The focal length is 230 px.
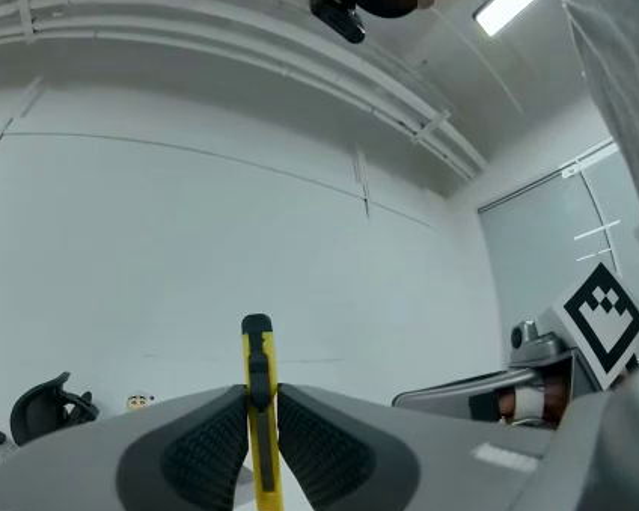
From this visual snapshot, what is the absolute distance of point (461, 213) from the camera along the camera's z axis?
242.9 centimetres

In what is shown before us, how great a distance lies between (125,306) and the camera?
2.293 ft

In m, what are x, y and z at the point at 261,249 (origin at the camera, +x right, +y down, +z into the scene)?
(-0.296, -0.033, 1.144)

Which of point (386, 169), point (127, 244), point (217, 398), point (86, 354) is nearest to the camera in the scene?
point (217, 398)

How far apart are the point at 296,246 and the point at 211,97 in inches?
50.39

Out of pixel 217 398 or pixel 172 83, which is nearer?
pixel 217 398

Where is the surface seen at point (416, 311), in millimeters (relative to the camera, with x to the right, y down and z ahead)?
(735, 403, 1679)

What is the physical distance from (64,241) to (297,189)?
4.302ft

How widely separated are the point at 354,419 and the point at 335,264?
1314mm

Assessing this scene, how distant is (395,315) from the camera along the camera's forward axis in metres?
1.534

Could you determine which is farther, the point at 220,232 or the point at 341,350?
the point at 341,350

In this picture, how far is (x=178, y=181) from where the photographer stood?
1.008 meters

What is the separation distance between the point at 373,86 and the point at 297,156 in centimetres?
76.5

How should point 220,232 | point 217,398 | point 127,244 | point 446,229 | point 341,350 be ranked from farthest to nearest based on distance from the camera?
1. point 446,229
2. point 341,350
3. point 220,232
4. point 127,244
5. point 217,398

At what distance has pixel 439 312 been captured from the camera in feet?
6.078

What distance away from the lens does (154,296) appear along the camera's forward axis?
0.782m

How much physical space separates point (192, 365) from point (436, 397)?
37.30 inches

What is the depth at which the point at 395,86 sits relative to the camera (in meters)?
1.454

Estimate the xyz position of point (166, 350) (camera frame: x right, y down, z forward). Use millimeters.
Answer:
(-611, 394, 740)

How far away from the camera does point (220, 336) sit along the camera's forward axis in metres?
0.889

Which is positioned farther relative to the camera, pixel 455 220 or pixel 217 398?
pixel 455 220

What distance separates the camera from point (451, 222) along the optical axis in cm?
250.5

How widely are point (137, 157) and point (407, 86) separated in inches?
100.35
